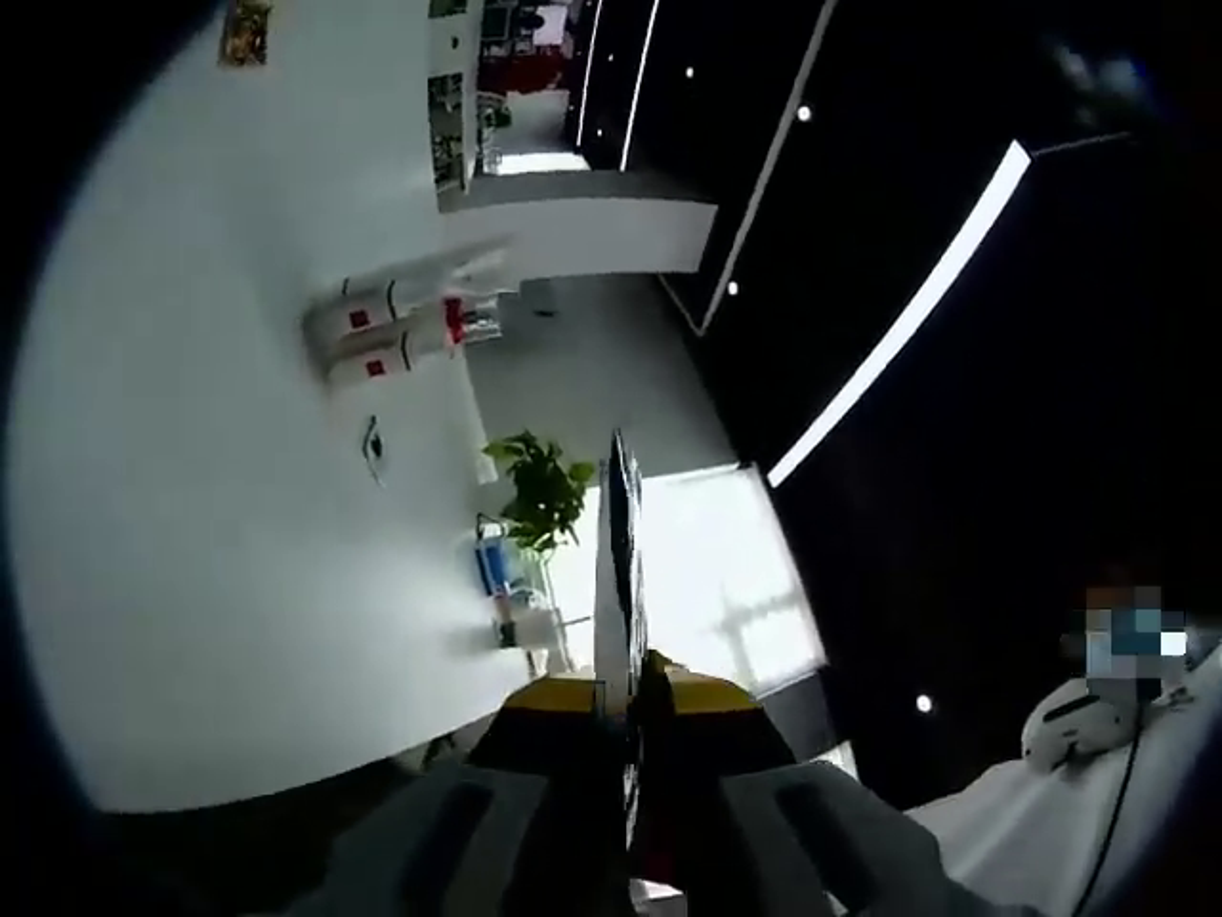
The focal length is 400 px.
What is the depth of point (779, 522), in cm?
302.8
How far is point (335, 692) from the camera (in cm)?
19.1
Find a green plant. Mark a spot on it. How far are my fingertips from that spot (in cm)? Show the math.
Where the fingertips would meet: pixel (622, 640), depth ≈ 12.4 cm
Green plant: pixel (545, 507), depth ≈ 120.4 cm
Forward = object depth − fingertip depth = 120.4 − 12.4 = 108.0 cm
Right of the fingertips ≈ -25.5 cm
Down from the fingertips ≈ 1.8 cm
Straight-line distance = √(forward² + right² + down²) = √(108.0² + (-25.5)² + 1.8²) = 111.0 cm
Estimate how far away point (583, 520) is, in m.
2.75
